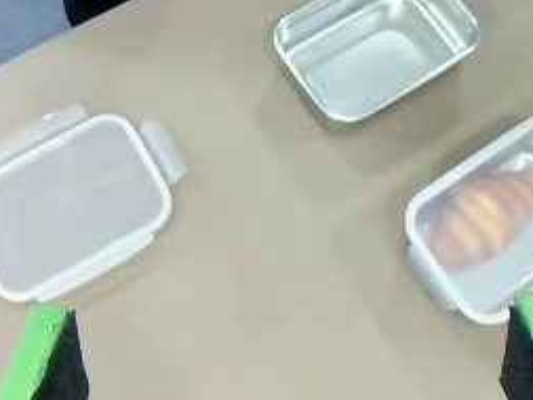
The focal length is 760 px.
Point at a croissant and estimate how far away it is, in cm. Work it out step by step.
Position in the image: (489, 211)
Edge pixels: (460, 185), (513, 238)
Span in the image = sqrt((513 - 460)**2 + (238 - 185)**2) = 75 px
Actual span ~ 7.0 cm
Distance from the camera = focal length * actual span / span in the image = 760 * 7.0 / 75 = 70.9 cm
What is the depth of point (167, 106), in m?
0.741
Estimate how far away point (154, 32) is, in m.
0.774
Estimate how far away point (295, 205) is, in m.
0.707
